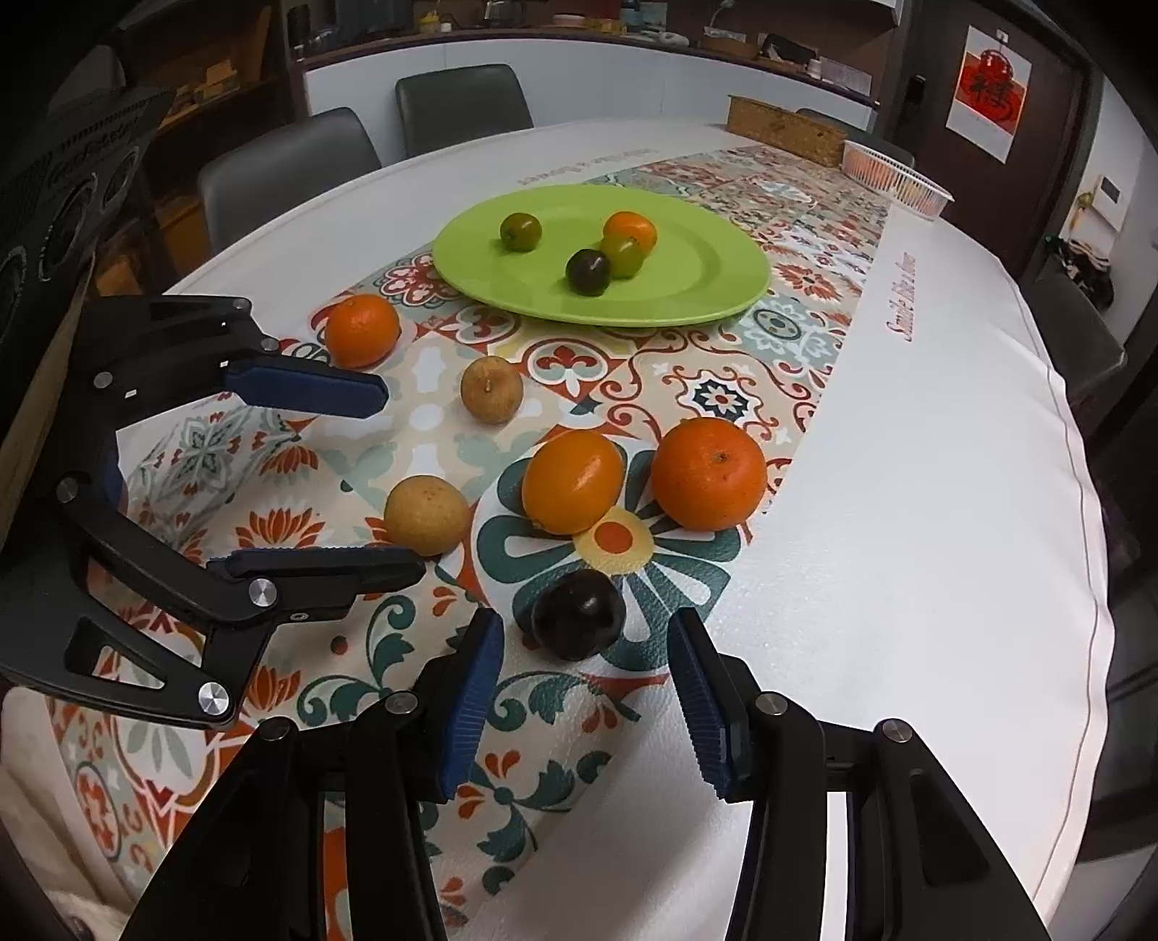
Q: narrower than 0.02 m, the larger orange at <709, 475>? Answer yes or no.
A: No.
Q: Is the green plate or is the small tan fruit at <428, 514> the farther one from the camera?
A: The green plate.
Q: Range to the oval orange fruit at <363, 328>, in m?
A: ~0.185 m.
